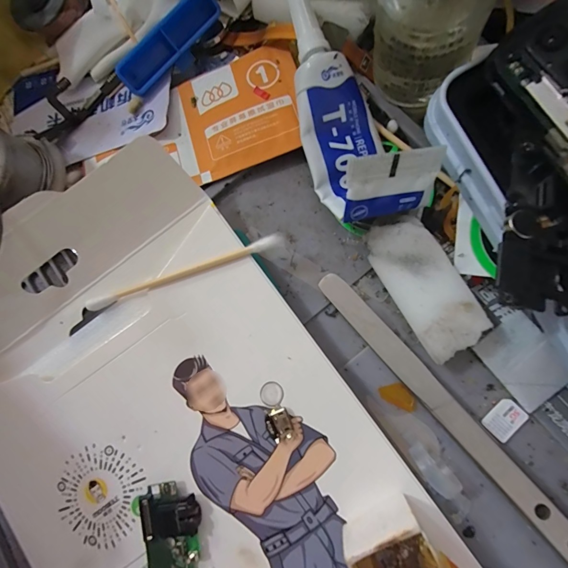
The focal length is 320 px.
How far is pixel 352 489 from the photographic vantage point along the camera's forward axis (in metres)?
0.10

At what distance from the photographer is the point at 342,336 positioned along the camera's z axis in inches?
4.58

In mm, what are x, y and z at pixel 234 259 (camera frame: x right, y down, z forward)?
(-17, -9, 111)

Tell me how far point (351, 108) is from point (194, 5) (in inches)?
3.35

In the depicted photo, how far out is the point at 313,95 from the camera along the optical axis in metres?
0.11

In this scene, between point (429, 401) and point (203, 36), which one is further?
point (203, 36)

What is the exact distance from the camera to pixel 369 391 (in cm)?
11.1

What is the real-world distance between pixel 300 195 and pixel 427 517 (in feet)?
0.37

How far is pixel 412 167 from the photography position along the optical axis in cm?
9.3

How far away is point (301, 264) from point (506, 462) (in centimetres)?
8.9

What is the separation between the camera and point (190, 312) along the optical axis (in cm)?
11.2

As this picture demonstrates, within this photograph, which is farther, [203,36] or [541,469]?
[203,36]

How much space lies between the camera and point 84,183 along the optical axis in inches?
4.18

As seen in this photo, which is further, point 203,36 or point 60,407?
point 203,36

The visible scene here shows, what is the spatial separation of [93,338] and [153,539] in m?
0.07

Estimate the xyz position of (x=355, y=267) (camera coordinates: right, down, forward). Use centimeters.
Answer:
(2.6, -0.6, 11.8)

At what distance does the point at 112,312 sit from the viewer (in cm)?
11.4

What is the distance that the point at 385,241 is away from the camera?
0.10 meters

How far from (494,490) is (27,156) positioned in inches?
8.67

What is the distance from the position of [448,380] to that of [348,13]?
13.6 cm

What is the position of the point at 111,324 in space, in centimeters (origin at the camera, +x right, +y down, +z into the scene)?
(-6.1, 1.5, 11.4)
